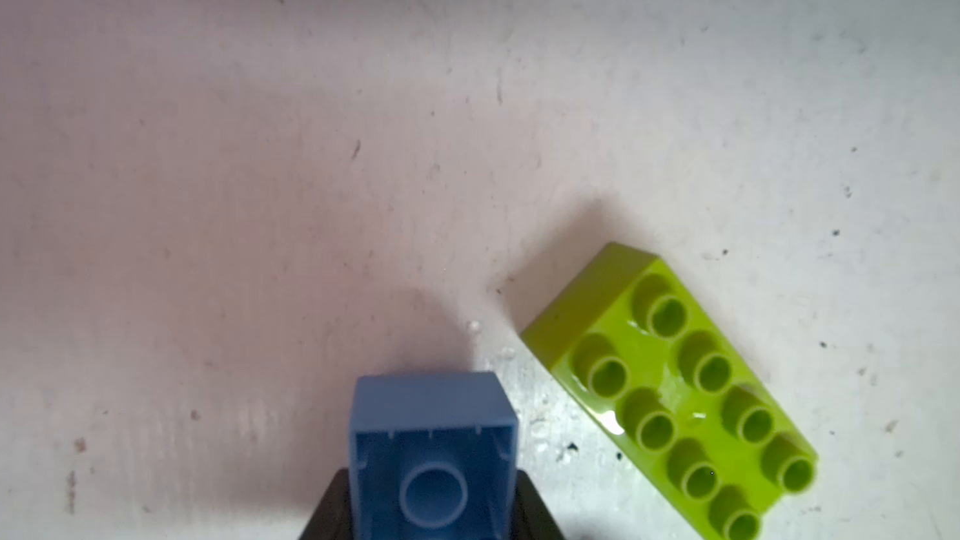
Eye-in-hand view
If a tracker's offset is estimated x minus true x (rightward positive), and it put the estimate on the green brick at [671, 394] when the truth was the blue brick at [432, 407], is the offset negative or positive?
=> positive
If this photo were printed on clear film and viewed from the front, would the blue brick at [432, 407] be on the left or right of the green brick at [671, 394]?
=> left
